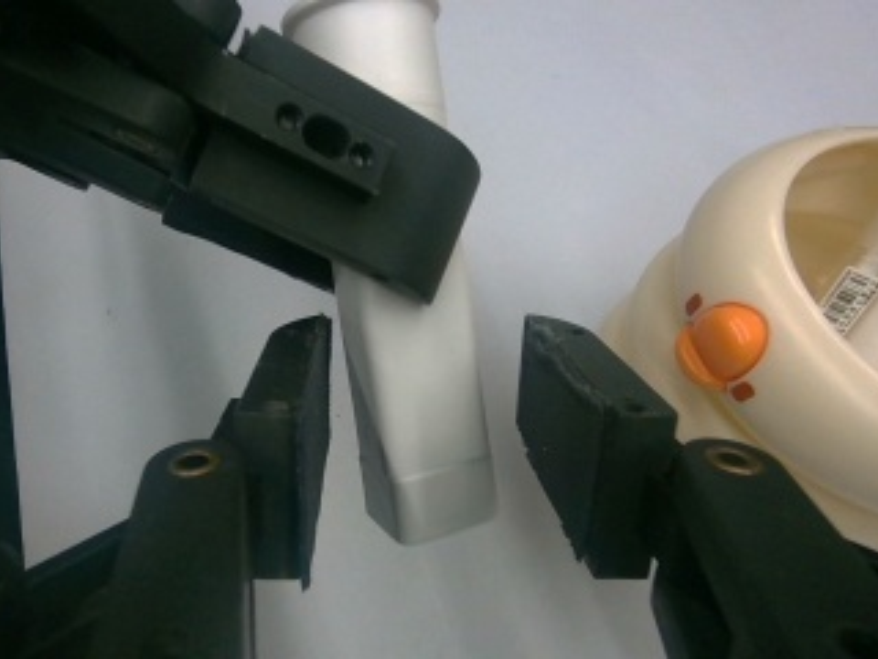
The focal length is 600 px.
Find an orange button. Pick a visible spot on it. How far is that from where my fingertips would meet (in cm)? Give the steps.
Where the fingertips would meet: pixel (418, 374), depth ≈ 11.2 cm
Orange button: pixel (722, 341), depth ≈ 12.8 cm
Ahead = object depth − fingertip depth = 12.8 − 11.2 = 1.6 cm
Right of the fingertips ≈ 6.7 cm
Down from the fingertips ≈ -0.6 cm
Total distance = √(ahead² + right² + down²) = √(1.6² + 6.7² + (-0.6)²) = 6.9 cm
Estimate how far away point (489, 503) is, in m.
0.109
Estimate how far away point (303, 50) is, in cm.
8.1
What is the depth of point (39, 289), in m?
0.233
